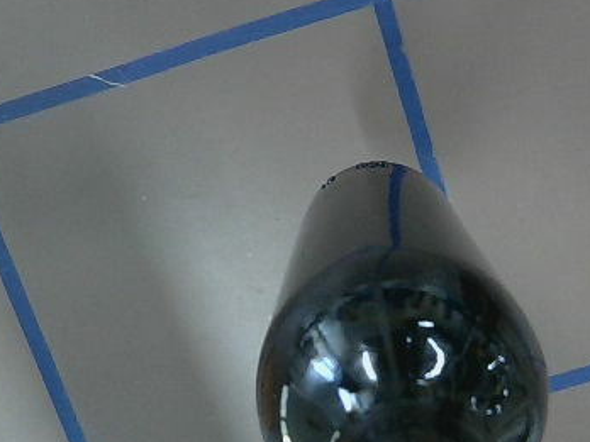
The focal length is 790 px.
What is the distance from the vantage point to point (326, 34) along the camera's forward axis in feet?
1.364

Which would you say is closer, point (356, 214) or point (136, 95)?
point (356, 214)

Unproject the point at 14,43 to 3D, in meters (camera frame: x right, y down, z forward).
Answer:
(-0.148, -0.094, 0.429)

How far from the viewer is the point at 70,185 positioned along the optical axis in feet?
1.453

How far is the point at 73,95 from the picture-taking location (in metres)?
0.433

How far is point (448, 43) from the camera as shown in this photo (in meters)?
0.412

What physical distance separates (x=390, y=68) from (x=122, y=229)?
0.172 metres

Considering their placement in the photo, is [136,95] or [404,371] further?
[136,95]

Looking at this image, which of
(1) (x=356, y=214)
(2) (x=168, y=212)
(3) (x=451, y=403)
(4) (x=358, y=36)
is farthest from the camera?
(2) (x=168, y=212)

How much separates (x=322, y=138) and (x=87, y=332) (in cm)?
17.5

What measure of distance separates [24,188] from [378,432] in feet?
1.099

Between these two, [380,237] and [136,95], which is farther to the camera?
[136,95]

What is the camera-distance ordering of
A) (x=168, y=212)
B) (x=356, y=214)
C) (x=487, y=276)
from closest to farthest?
(x=487, y=276) < (x=356, y=214) < (x=168, y=212)

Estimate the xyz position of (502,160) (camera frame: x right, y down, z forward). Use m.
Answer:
(0.113, -0.033, 0.422)

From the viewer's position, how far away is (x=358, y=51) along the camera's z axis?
416mm

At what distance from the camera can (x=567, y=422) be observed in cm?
45.0

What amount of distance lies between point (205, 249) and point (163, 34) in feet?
0.388

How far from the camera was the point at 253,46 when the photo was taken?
1.378 feet

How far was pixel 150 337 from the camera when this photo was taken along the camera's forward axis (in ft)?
1.503

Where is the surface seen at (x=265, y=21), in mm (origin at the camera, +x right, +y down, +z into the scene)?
(-15, -105, 417)

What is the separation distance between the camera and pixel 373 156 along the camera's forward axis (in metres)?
0.427

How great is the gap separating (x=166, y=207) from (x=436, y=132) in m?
0.153

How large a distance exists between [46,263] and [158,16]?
5.95 inches
